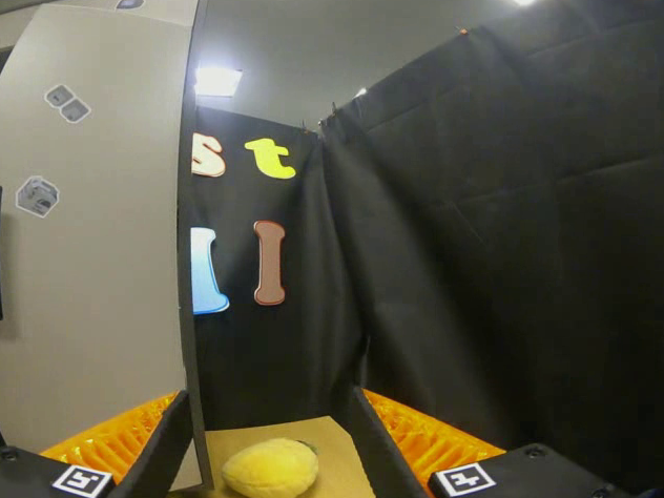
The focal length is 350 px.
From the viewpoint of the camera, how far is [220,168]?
993 mm

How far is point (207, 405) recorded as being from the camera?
811 mm

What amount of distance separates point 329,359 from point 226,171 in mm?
788

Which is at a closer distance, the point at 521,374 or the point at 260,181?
the point at 521,374

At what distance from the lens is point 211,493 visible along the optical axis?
1.508ft

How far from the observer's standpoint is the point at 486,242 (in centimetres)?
81.4

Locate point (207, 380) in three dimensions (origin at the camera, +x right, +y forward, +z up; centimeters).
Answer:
(-33.5, 81.8, -42.5)

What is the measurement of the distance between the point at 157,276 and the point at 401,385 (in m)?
0.877

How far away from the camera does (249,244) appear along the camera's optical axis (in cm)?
97.3

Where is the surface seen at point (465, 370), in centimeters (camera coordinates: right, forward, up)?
(39.1, 82.7, -37.5)

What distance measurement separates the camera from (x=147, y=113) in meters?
0.354

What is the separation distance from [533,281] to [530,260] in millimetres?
57

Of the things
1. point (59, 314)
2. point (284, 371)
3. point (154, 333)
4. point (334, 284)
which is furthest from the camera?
point (334, 284)

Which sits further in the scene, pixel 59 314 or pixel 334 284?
pixel 334 284

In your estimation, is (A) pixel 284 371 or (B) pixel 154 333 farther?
(A) pixel 284 371

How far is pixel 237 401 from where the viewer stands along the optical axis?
0.874 meters

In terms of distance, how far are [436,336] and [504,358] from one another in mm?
230

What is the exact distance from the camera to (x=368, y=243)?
1120mm

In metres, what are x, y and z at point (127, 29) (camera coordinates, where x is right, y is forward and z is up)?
(-0.300, 0.344, 0.408)

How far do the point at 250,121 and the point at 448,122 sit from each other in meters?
0.748

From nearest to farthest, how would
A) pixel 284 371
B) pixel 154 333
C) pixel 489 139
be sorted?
pixel 154 333, pixel 489 139, pixel 284 371

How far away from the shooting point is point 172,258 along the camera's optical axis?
0.372 metres

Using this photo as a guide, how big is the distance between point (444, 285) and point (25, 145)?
39.10 inches
